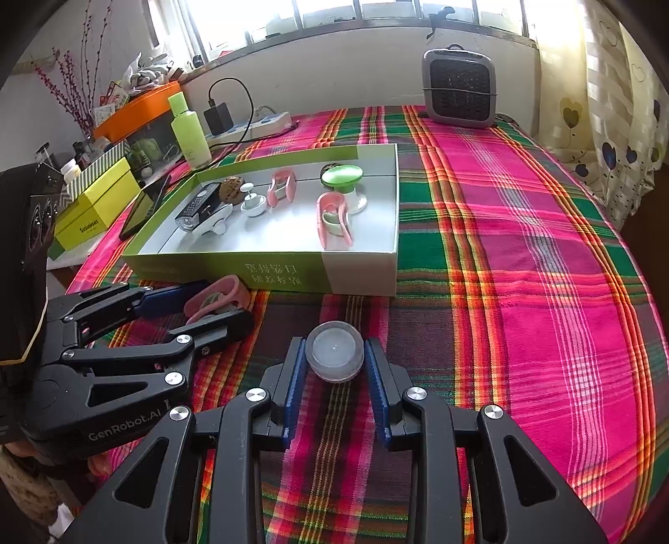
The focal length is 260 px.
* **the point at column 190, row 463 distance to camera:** 5 centimeters
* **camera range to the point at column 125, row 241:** 29 centimeters
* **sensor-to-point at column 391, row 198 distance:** 21 centimeters
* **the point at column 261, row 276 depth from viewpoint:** 15 centimeters
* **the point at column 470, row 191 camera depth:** 20 centimeters
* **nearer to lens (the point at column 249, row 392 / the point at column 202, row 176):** The point at column 249, row 392
